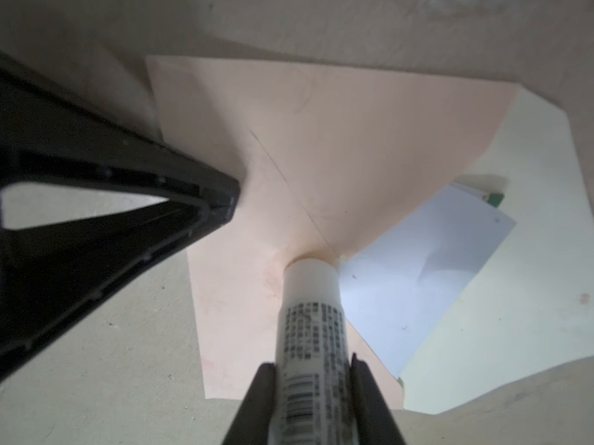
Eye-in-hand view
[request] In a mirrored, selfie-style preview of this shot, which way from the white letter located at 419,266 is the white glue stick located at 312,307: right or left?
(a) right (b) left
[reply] (a) right
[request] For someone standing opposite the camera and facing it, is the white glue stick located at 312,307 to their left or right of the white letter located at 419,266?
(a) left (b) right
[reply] (b) right
